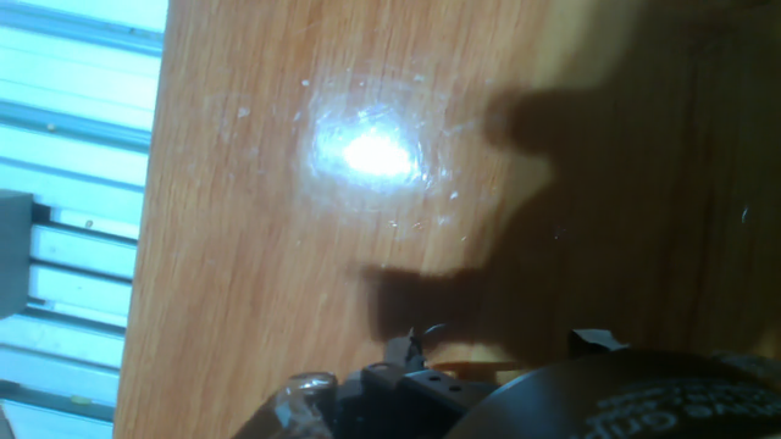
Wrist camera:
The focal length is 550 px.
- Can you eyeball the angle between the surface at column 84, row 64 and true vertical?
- 89°
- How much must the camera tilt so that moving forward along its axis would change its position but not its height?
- 82°
